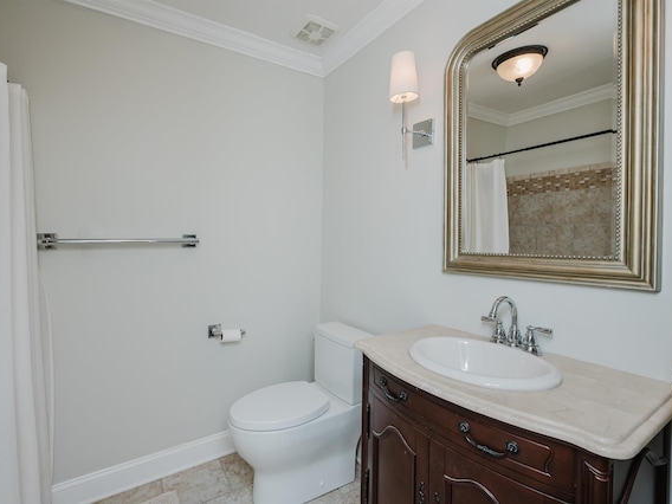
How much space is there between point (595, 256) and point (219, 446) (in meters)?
2.12

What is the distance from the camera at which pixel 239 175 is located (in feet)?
6.99

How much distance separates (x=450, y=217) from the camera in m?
1.50

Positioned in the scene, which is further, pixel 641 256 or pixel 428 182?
pixel 428 182

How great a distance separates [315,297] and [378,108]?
1268 millimetres

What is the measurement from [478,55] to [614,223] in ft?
2.79

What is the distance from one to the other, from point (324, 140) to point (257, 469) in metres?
1.94

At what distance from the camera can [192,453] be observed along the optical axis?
200cm

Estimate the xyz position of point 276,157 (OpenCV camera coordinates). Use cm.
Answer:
(-38, -60, 225)

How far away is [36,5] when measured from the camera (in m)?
1.65

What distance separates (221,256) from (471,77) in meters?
1.57

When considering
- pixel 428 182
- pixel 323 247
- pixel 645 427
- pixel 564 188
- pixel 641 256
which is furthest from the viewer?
pixel 323 247

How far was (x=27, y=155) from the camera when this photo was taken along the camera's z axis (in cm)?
157

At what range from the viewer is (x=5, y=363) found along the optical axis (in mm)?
1364

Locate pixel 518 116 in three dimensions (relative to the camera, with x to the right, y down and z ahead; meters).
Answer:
(0.70, -0.51, 1.32)

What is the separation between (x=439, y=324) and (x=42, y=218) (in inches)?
74.2

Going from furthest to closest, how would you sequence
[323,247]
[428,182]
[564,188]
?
[323,247]
[428,182]
[564,188]

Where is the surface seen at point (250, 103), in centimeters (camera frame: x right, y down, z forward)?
(-52, -90, 216)

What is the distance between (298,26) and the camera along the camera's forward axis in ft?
6.57

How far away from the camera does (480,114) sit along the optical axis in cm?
143

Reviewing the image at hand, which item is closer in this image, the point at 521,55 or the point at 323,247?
the point at 521,55

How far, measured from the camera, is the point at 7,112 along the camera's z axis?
1.43 meters

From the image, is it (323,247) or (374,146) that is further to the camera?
(323,247)
